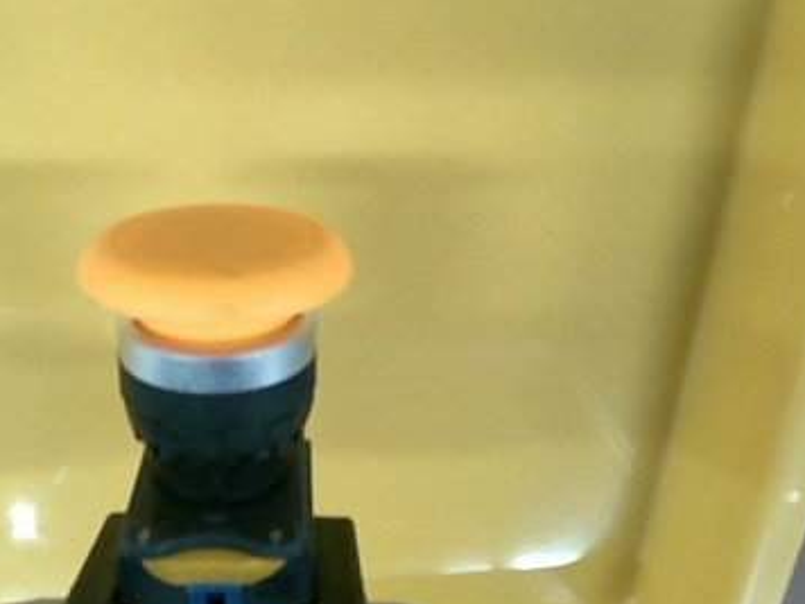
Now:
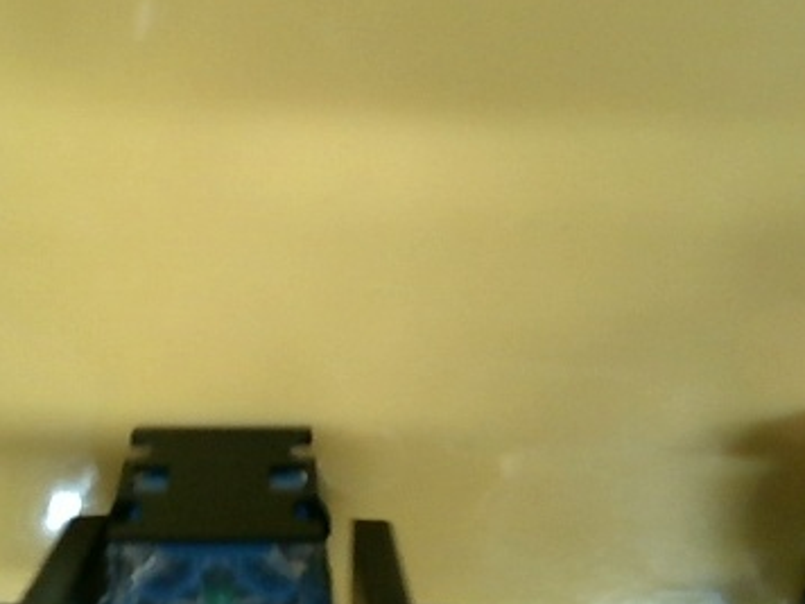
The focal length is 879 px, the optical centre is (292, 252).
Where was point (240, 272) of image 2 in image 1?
out of view
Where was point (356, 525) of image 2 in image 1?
on the gripper
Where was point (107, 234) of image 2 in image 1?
out of view
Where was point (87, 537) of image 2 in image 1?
on the gripper
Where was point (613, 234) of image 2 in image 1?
[143, 144]
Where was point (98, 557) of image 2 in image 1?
on the gripper
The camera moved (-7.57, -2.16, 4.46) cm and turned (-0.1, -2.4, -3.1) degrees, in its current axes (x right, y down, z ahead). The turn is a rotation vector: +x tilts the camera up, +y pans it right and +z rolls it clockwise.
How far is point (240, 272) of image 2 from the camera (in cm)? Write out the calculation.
In image 1: out of view, so can't triangulate
Depth by eye ≈ 14.5 cm
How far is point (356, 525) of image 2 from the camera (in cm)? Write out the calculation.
In image 1: it moves with the camera, so can't triangulate
Depth by eye ≈ 15.1 cm
